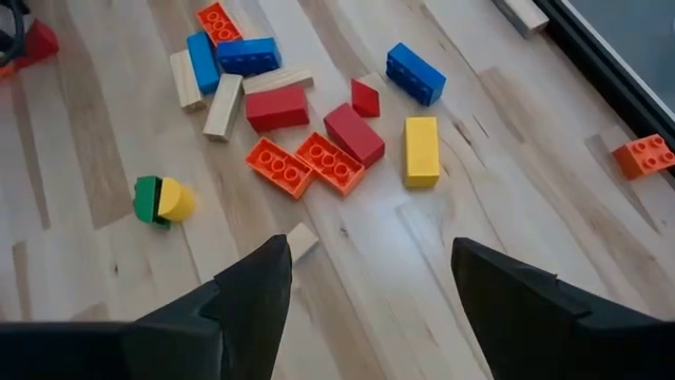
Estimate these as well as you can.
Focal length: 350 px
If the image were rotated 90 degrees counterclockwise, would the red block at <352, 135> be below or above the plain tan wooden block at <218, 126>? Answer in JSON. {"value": "above"}
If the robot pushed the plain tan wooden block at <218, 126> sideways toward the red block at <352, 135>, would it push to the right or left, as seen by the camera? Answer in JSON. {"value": "right"}
